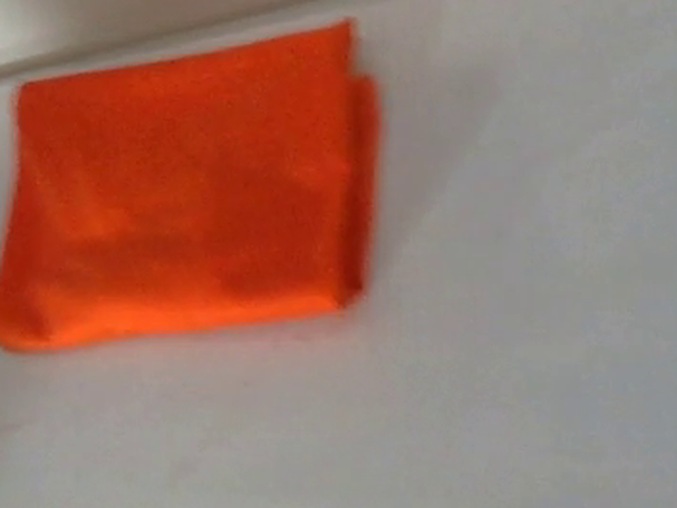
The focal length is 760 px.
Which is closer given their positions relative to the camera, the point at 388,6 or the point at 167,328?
the point at 167,328

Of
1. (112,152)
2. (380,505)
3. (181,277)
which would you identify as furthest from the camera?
(112,152)

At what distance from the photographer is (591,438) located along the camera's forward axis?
34.5 cm

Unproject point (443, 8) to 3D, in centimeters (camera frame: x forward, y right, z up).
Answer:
(48.2, 6.3, 15.0)

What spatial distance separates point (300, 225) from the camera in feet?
1.355

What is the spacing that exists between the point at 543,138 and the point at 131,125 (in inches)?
9.92

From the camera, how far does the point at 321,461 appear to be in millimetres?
380

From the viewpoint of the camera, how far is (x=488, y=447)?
358 mm

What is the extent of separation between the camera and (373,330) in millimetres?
403

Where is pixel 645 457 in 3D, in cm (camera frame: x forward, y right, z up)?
(33.5, 13.4, -8.9)

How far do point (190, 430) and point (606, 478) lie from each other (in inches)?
8.45

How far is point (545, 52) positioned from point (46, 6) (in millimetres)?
361

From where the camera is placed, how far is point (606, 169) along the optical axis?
0.401 m

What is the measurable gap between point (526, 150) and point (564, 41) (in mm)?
72

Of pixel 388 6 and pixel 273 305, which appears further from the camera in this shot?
pixel 388 6

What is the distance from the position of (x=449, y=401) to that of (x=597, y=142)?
15.6 centimetres

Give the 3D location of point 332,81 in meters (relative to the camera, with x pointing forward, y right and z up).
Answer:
(0.448, -0.004, 0.099)

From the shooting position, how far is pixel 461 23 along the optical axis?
47.2 cm

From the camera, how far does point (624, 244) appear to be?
14.96 inches

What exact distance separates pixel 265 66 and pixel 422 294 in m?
0.176

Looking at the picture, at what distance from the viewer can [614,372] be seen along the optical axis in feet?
1.163

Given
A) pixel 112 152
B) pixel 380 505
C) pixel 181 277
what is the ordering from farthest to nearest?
pixel 112 152, pixel 181 277, pixel 380 505
